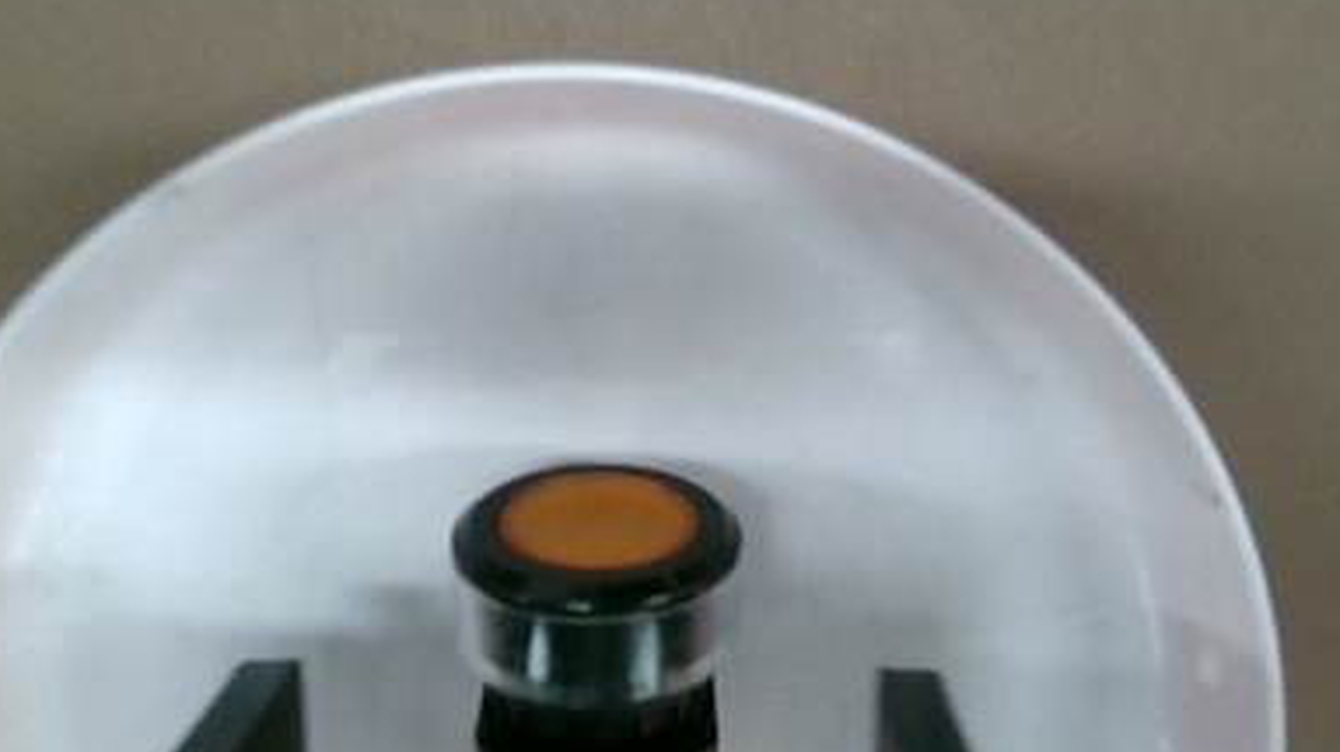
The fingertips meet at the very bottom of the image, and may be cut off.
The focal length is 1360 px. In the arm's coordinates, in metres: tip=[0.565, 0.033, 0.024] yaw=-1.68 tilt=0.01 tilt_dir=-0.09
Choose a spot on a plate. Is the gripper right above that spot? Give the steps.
Plate: at (425, 288)
Where the gripper would land: (598, 732)
Gap right in the picture: about -0.024 m
Gap up in the picture: about 0.052 m
Picture right, in the arm's axes = (cos(yaw), sin(yaw)) = (cos(-1.68), sin(-1.68)) = (-0.109, -0.994)
Picture up, in the arm's axes = (-sin(yaw), cos(yaw)) = (0.994, -0.109)
Move = gap right * picture right + gap up * picture up = -0.024 * (-0.109, -0.994) + 0.052 * (0.994, -0.109) = (0.054, 0.018) m
Goal = tip + move = (0.565, 0.033) + (0.054, 0.018) = (0.619, 0.051) m
Length of the move = sqrt(0.054^2 + 0.018^2) = 0.057 m
Lined up (within 0.02 m)? 0.057 >= 0.02, so no
